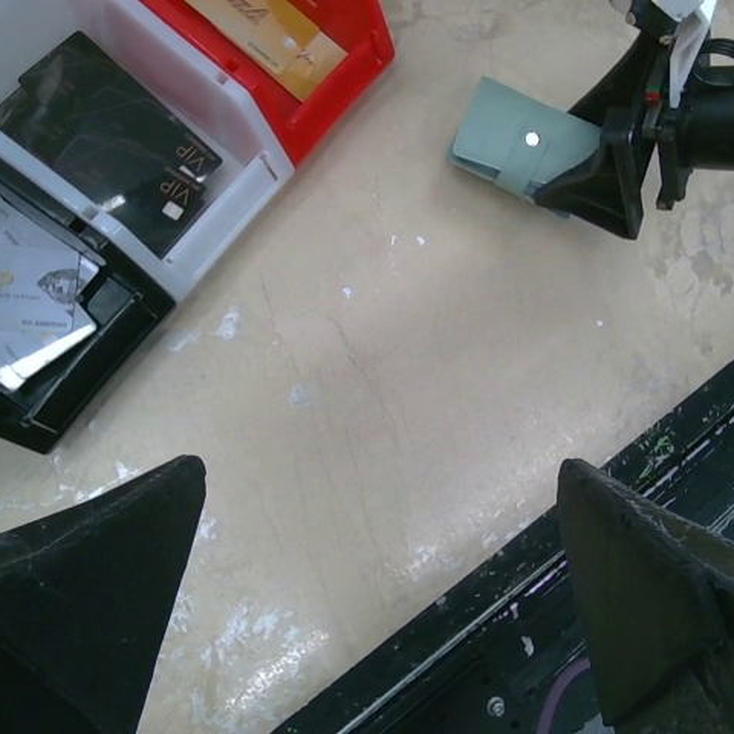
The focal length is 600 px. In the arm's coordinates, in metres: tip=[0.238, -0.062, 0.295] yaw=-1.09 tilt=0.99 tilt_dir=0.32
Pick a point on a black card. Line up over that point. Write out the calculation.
Black card: pixel (107, 130)
Spot straight below the gripper: (303, 463)
Offset right in the picture ≈ -0.135 m
Offset up in the picture ≈ 0.216 m
Picture right, in the arm's axes = (cos(yaw), sin(yaw)) = (cos(-1.09), sin(-1.09)) = (0.462, -0.887)
Picture up, in the arm's axes = (-sin(yaw), cos(yaw)) = (0.887, 0.462)
Move = offset right * picture right + offset up * picture up = -0.135 * (0.462, -0.887) + 0.216 * (0.887, 0.462) = (0.129, 0.220) m
Goal = tip + move = (0.238, -0.062) + (0.129, 0.220) = (0.367, 0.158) m
Length of the move = sqrt(0.129^2 + 0.220^2) = 0.255 m
Lined up before the move (within 0.02 m)? 0.255 >= 0.02, so no
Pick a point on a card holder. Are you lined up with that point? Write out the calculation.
Card holder: pixel (513, 146)
Spot straight below the gripper: (303, 463)
Offset right in the picture ≈ 0.134 m
Offset up in the picture ≈ 0.219 m
Picture right, in the arm's axes = (cos(yaw), sin(yaw)) = (cos(-1.09), sin(-1.09)) = (0.462, -0.887)
Picture up, in the arm's axes = (-sin(yaw), cos(yaw)) = (0.887, 0.462)
Move = offset right * picture right + offset up * picture up = 0.134 * (0.462, -0.887) + 0.219 * (0.887, 0.462) = (0.256, -0.018) m
Goal = tip + move = (0.238, -0.062) + (0.256, -0.018) = (0.494, -0.080) m
Length of the move = sqrt(0.256^2 + (-0.018)^2) = 0.257 m
Lined up (within 0.02 m)? 0.257 >= 0.02, so no
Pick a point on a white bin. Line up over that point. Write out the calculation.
White bin: pixel (207, 214)
Spot straight below the gripper: (303, 463)
Offset right in the picture ≈ -0.067 m
Offset up in the picture ≈ 0.155 m
Picture right, in the arm's axes = (cos(yaw), sin(yaw)) = (cos(-1.09), sin(-1.09)) = (0.462, -0.887)
Picture up, in the arm's axes = (-sin(yaw), cos(yaw)) = (0.887, 0.462)
Move = offset right * picture right + offset up * picture up = -0.067 * (0.462, -0.887) + 0.155 * (0.887, 0.462) = (0.107, 0.131) m
Goal = tip + move = (0.238, -0.062) + (0.107, 0.131) = (0.345, 0.069) m
Length of the move = sqrt(0.107^2 + 0.131^2) = 0.169 m
Lined up before the move (within 0.02 m)? 0.169 >= 0.02, so no
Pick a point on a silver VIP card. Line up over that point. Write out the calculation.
Silver VIP card: pixel (11, 283)
Spot straight below the gripper: (303, 463)
Offset right in the picture ≈ -0.184 m
Offset up in the picture ≈ 0.110 m
Picture right, in the arm's axes = (cos(yaw), sin(yaw)) = (cos(-1.09), sin(-1.09)) = (0.462, -0.887)
Picture up, in the arm's axes = (-sin(yaw), cos(yaw)) = (0.887, 0.462)
Move = offset right * picture right + offset up * picture up = -0.184 * (0.462, -0.887) + 0.110 * (0.887, 0.462) = (0.013, 0.214) m
Goal = tip + move = (0.238, -0.062) + (0.013, 0.214) = (0.251, 0.152) m
Length of the move = sqrt(0.013^2 + 0.214^2) = 0.214 m
Lined up before the move (within 0.02 m)? 0.214 >= 0.02, so no
